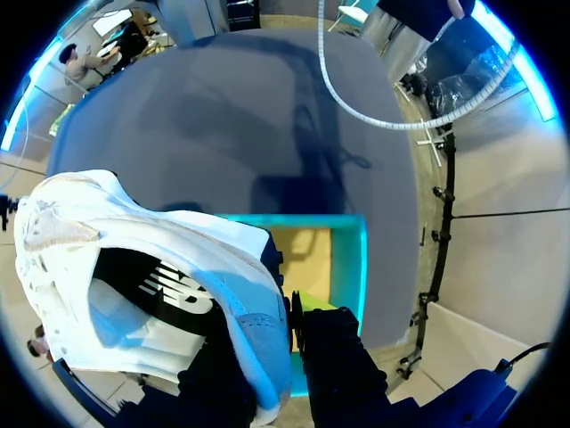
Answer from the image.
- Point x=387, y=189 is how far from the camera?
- 37 cm
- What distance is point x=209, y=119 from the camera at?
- 37 cm
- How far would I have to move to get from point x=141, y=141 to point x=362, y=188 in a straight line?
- 56 cm
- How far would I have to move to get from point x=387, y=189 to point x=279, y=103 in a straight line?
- 31 cm
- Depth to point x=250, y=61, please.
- 38 cm
